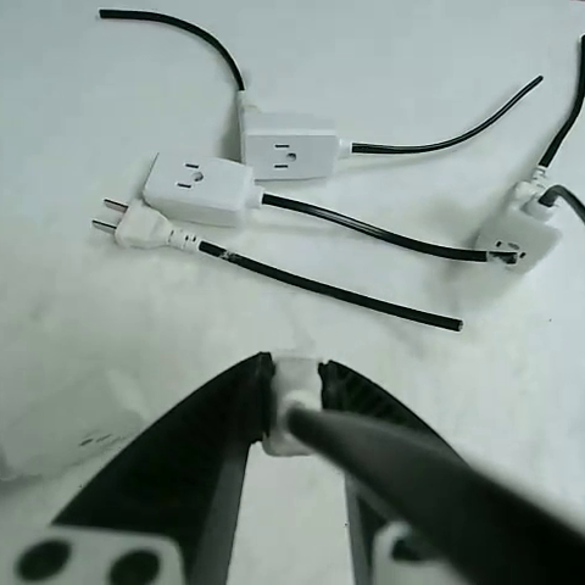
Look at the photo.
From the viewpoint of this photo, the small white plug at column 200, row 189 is 26.4 cm away.
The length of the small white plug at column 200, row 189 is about 5.4 cm.
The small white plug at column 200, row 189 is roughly 3.1 cm across.
